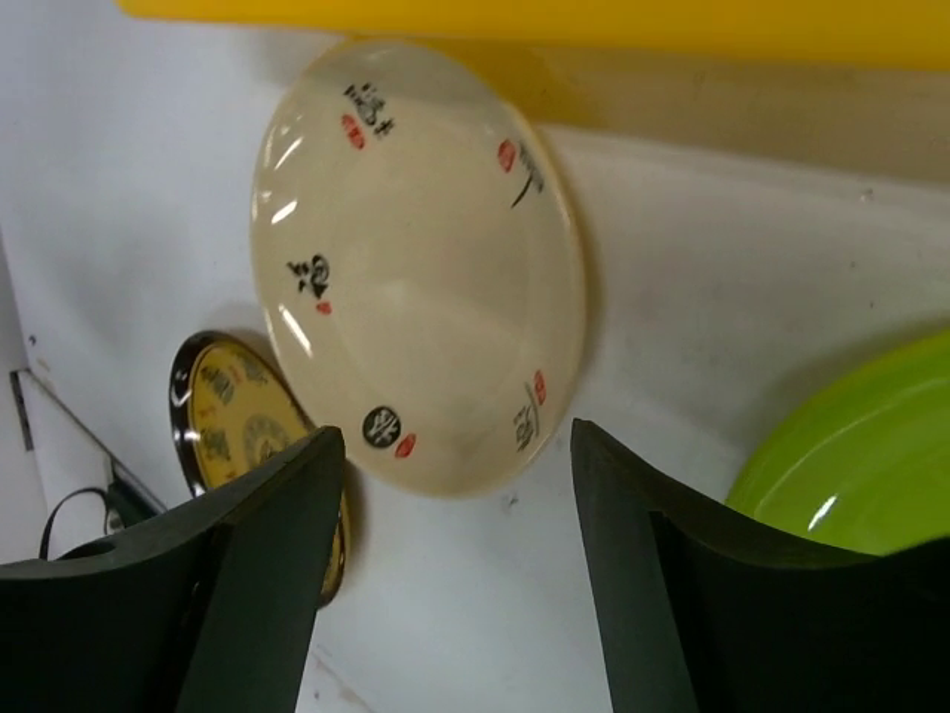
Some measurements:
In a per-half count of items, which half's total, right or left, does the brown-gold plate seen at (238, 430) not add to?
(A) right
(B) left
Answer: (A)
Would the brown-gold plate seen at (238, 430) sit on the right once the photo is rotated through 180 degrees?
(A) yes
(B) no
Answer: (A)
